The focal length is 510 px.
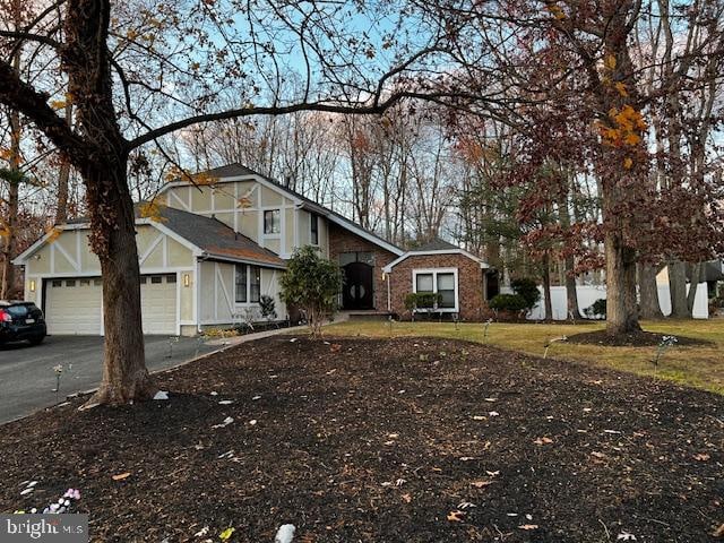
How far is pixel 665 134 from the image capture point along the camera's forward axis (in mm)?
6121

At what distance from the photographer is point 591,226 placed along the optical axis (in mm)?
10023

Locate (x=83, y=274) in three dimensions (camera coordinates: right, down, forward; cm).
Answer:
(-889, 9, 1616)

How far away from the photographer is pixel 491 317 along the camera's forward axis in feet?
63.5

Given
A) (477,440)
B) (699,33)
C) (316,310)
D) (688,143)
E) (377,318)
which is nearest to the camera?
(477,440)

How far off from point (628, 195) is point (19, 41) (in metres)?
9.34

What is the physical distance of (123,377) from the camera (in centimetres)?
548

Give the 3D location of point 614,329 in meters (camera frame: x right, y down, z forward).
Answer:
(5.05, 1.16, 10.12)

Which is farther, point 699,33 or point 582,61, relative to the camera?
point 699,33

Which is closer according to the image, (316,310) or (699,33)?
(316,310)

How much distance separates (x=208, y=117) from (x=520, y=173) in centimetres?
338

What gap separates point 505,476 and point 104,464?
2.95 m

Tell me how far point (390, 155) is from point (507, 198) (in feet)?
29.8

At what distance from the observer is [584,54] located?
15.7 feet

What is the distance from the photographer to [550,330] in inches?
520

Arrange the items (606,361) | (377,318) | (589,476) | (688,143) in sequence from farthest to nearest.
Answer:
(377,318) → (606,361) → (688,143) → (589,476)

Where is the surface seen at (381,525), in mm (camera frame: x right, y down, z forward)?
(107, 1367, 2729)

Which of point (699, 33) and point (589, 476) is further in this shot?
point (699, 33)

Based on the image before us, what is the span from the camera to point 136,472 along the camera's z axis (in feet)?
12.1

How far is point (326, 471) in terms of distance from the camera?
3473 mm

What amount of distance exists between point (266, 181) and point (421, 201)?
538 inches

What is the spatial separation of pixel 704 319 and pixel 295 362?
1914 centimetres

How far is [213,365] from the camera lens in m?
7.91
